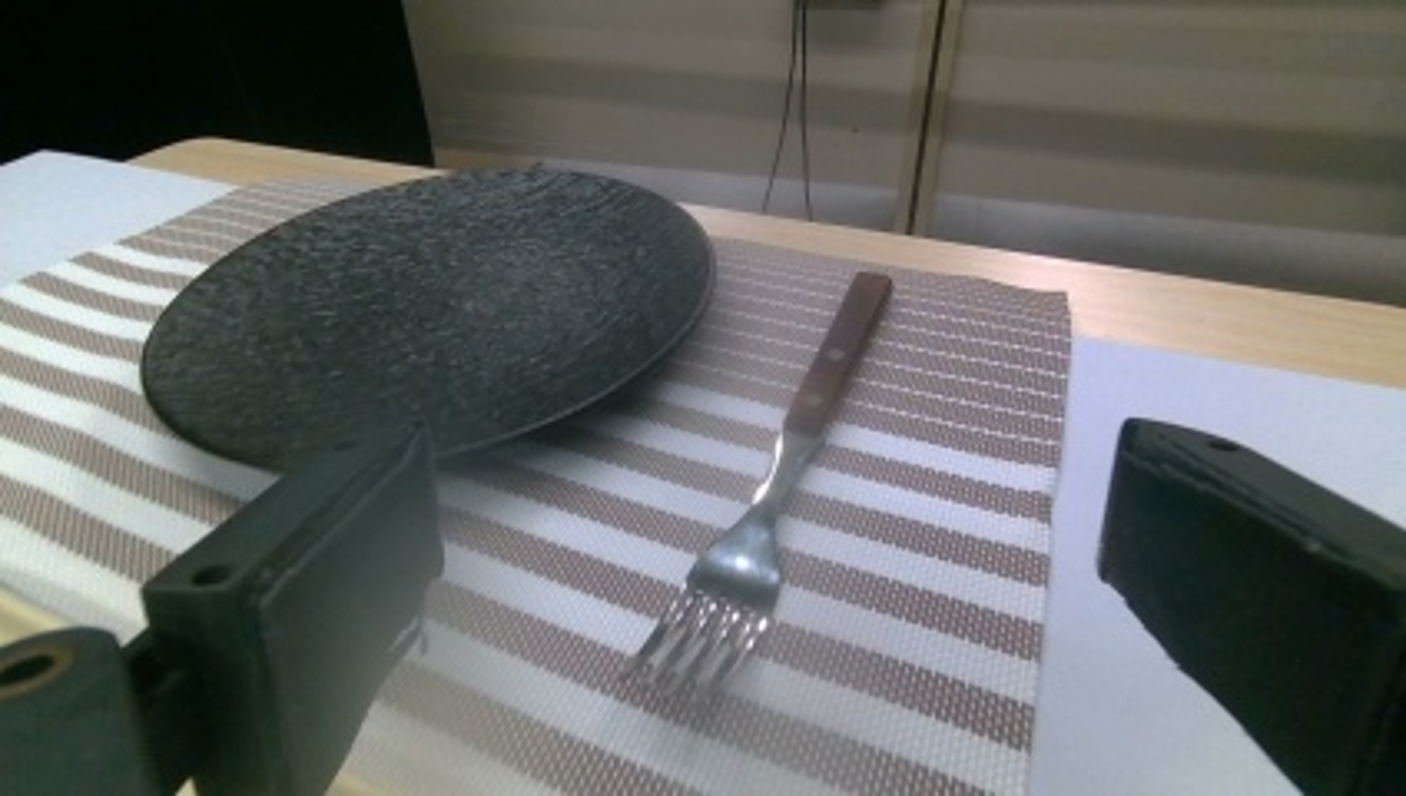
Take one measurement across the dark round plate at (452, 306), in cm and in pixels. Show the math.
Actual size ≈ 19.8 cm
Edges: (142, 380), (710, 258)
Size in pixels = sqrt((710 - 142)^2 + (380 - 258)^2) = 581 px
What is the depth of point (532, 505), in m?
0.213
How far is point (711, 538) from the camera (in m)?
0.201
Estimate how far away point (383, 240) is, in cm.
32.5
